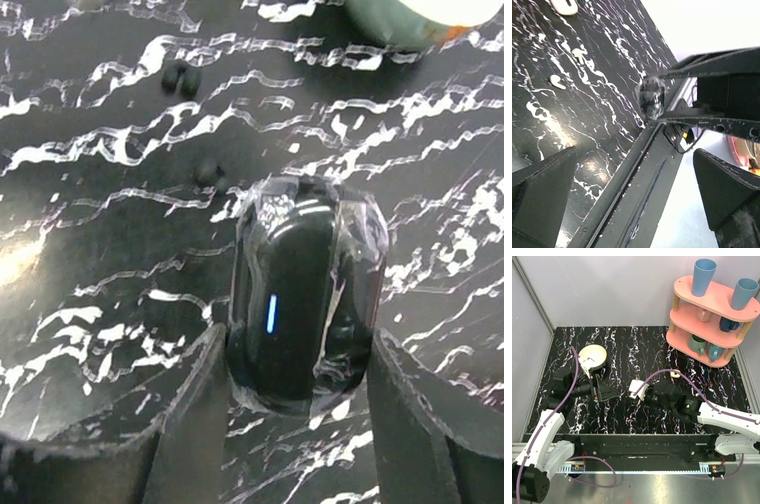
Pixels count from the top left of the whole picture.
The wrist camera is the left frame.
[request] Planning a pinch grasp: is the case at [297, 293] narrower than the 6 centimeters finger gap?
[reply] yes
[request] Could you estimate how far the case at [297, 293] is from the camera?
[reply] 12.3 centimeters
[request] Please estimate the real-world length of the case at [297, 293], taking its longest visible dimension.
[reply] 6.4 centimeters
